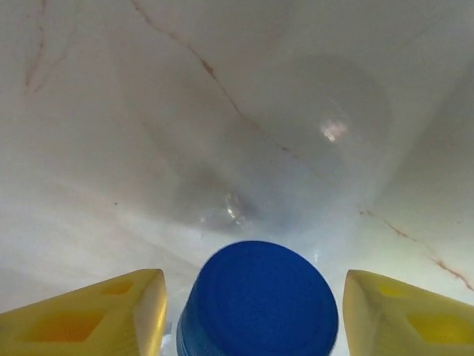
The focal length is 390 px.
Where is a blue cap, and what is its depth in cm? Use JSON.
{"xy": [259, 321], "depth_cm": 6.7}
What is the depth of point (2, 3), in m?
0.078
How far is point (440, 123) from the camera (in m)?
0.073
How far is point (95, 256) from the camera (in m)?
0.124
